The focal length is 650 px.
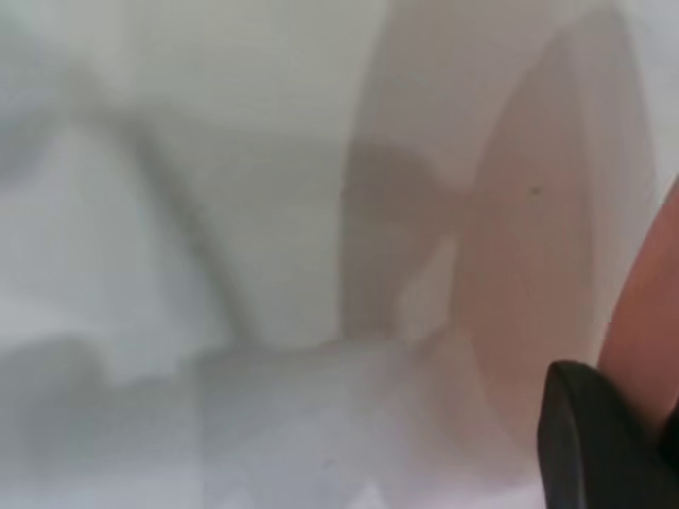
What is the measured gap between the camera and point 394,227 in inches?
5.87

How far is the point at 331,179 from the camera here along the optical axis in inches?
5.23

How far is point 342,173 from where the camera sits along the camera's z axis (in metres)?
0.135
